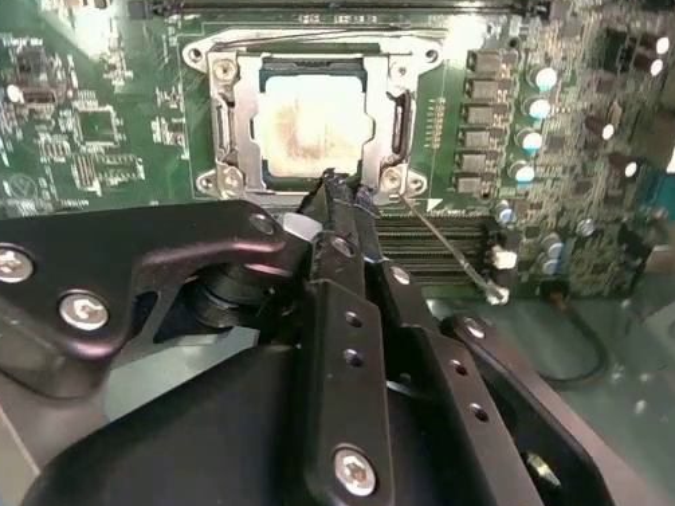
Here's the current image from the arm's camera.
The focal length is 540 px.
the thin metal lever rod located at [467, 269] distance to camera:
0.252 m
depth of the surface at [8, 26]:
0.196 m
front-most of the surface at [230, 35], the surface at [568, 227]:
The surface at [230, 35]
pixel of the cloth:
No cloth in this image
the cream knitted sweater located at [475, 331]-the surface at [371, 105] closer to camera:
Can't see any cream knitted sweater
